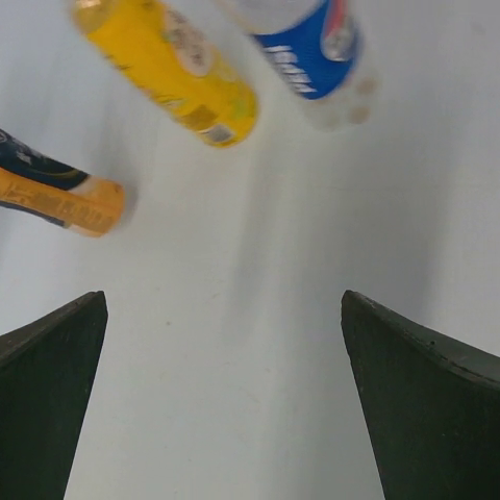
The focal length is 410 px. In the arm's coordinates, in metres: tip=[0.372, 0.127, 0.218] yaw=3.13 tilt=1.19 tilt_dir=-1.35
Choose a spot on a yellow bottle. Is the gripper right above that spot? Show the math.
Yellow bottle: at (148, 39)
Going straight down, the gripper lands at: (350, 327)
Gap right in the picture ≈ -0.077 m
Gap up in the picture ≈ 0.178 m
Picture right, in the arm's axes = (cos(yaw), sin(yaw)) = (cos(3.13), sin(3.13)) = (-1.000, 0.012)
Picture up, in the arm's axes = (-sin(yaw), cos(yaw)) = (-0.012, -1.000)
Move = gap right × picture right + gap up × picture up = -0.077 × (-1.000, 0.012) + 0.178 × (-0.012, -1.000) = (0.075, -0.179) m
Target = tip + move = (0.372, 0.127) + (0.075, -0.179) = (0.447, -0.052) m
Length of the move = √(0.075² + (-0.179)²) = 0.194 m
Lined up (within 0.02 m)? 0.194 ≥ 0.02, so no
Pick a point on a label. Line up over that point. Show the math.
Label: at (315, 54)
Going straight down, the gripper lands at: (350, 327)
Gap right in the picture ≈ 0.020 m (measured in the arm's xy plane; from this camera angle, the point appears left of the landing spot)
Gap up in the picture ≈ 0.153 m
Picture right, in the arm's axes = (cos(yaw), sin(yaw)) = (cos(3.13), sin(3.13)) = (-1.000, 0.012)
Picture up, in the arm's axes = (-sin(yaw), cos(yaw)) = (-0.012, -1.000)
Move = gap right × picture right + gap up × picture up = 0.020 × (-1.000, 0.012) + 0.153 × (-0.012, -1.000) = (-0.022, -0.153) m
Target = tip + move = (0.372, 0.127) + (-0.022, -0.153) = (0.350, -0.026) m
Length of the move = √((-0.022)² + (-0.153)²) = 0.155 m
Lined up to begin with (within 0.02 m)? 0.155 ≥ 0.02, so no
